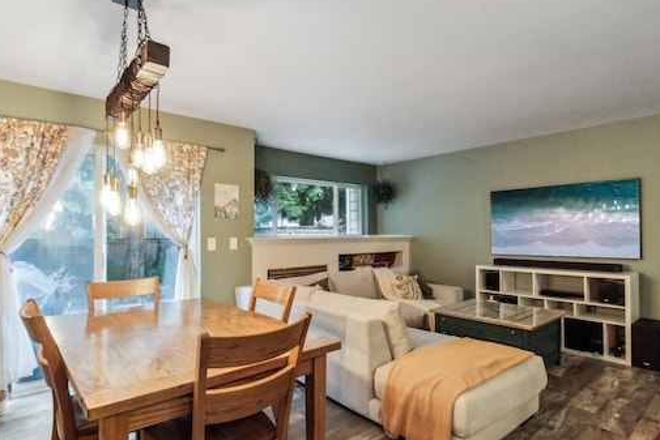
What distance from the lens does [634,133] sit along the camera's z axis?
13.0ft

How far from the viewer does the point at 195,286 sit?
3339 millimetres

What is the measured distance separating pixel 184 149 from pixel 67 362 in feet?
7.85

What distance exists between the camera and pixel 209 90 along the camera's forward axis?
289 centimetres

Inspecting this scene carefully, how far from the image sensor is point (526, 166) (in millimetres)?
4661

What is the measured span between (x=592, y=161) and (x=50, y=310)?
17.6 feet

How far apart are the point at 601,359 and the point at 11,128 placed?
5509 millimetres

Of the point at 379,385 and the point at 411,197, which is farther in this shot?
the point at 411,197

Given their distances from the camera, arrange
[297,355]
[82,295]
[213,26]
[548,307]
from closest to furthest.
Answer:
1. [297,355]
2. [213,26]
3. [82,295]
4. [548,307]

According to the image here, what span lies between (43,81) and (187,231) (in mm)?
1570

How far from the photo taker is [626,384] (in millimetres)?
3254

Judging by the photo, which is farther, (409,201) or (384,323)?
(409,201)

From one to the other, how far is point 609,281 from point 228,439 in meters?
4.03

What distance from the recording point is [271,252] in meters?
4.01

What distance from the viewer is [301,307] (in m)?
2.81

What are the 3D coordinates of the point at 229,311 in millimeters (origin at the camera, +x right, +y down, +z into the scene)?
(-623, 564, 2237)

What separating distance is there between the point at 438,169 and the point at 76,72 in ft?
14.6

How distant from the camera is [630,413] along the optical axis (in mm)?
2734

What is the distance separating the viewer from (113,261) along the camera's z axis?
3077mm

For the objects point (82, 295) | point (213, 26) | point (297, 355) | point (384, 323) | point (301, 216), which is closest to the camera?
point (297, 355)

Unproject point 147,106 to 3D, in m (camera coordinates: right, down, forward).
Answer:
(-1.59, -0.99, 3.14)

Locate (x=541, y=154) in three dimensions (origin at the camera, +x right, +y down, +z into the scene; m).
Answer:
(2.41, -0.74, 4.54)
